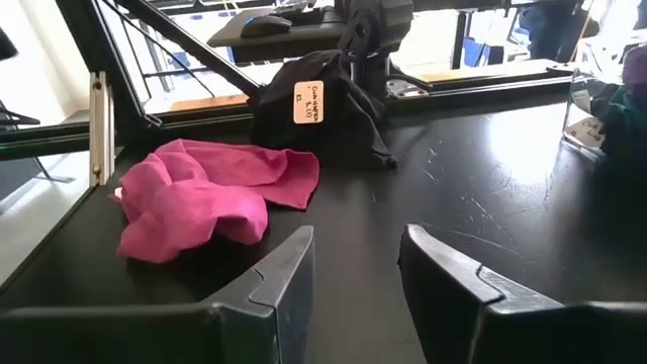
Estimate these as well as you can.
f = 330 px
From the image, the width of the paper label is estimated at 3 centimetres.
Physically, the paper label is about 5 centimetres in length.
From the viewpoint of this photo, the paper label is 38 centimetres away.
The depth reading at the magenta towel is 27 centimetres.
